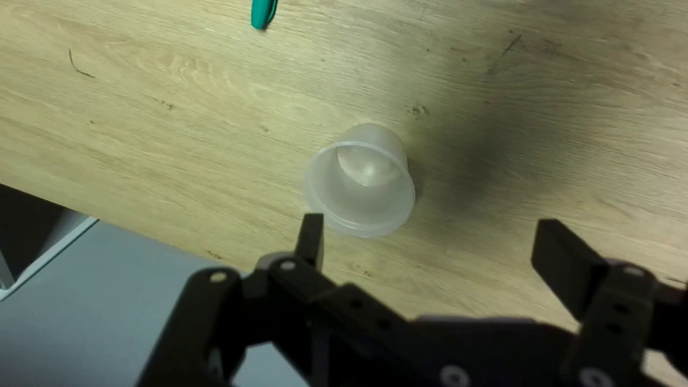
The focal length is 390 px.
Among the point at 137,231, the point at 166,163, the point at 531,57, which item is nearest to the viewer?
the point at 531,57

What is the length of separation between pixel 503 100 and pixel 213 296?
1.172 ft

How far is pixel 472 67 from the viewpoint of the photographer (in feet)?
1.219

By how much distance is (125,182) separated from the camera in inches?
22.12

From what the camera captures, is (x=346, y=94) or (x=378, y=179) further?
(x=378, y=179)

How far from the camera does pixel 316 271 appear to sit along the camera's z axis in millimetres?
114

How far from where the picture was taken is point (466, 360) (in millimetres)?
75

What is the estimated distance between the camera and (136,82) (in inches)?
18.31

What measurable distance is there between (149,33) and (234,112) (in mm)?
118

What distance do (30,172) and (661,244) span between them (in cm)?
83.8

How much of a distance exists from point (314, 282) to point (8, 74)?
1.973ft

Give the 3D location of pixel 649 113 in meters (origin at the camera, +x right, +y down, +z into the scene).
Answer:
(0.275, -0.073, 0.359)

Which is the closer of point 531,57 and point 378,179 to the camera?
point 531,57

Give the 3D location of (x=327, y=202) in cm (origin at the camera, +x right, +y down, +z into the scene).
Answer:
(-2.2, 1.0, 43.4)

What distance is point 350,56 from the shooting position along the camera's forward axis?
1.286ft

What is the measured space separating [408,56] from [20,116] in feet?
1.732

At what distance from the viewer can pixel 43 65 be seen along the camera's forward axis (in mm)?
482

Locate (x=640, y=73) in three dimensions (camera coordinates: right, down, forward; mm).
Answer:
(255, -104, 342)

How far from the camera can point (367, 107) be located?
41.8 cm

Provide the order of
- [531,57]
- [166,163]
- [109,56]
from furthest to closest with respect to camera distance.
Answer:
[166,163] → [109,56] → [531,57]

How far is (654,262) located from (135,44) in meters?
0.629

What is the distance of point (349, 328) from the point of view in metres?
0.085

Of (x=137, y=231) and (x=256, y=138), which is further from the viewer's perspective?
(x=137, y=231)
